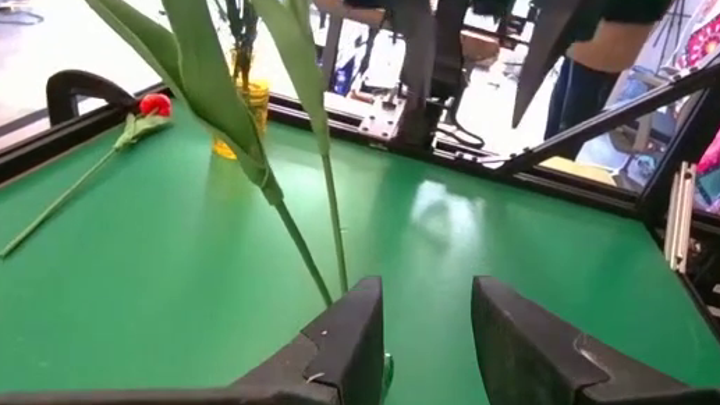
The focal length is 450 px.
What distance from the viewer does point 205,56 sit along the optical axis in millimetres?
139

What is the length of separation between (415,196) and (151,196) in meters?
0.301

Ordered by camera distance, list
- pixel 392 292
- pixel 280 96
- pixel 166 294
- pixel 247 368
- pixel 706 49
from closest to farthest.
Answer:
pixel 247 368 → pixel 166 294 → pixel 392 292 → pixel 280 96 → pixel 706 49

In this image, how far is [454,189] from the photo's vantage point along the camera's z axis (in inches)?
24.00

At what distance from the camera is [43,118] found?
2252mm

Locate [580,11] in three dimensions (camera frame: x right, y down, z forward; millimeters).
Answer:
(105, -91, 212)

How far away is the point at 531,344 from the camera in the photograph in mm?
69

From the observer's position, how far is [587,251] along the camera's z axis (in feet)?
1.772

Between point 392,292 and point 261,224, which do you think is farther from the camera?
point 261,224

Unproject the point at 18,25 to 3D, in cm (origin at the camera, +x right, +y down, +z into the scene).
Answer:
(-228.2, -118.1, 318.2)

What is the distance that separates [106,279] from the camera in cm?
36.0

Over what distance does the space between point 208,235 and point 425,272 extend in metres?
0.211

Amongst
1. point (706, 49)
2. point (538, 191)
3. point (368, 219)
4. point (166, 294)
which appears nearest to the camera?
point (166, 294)

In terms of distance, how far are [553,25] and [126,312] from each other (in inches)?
13.18

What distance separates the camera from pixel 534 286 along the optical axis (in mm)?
459

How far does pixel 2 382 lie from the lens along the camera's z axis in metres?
0.276

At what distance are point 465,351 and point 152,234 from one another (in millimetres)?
295

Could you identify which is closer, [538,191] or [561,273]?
[561,273]

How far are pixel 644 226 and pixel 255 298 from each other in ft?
1.870

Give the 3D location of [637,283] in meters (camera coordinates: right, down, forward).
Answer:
(0.323, 0.094, 0.501)

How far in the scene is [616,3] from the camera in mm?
224

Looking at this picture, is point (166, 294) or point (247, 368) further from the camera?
point (166, 294)

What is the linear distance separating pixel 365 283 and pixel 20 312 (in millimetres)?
328
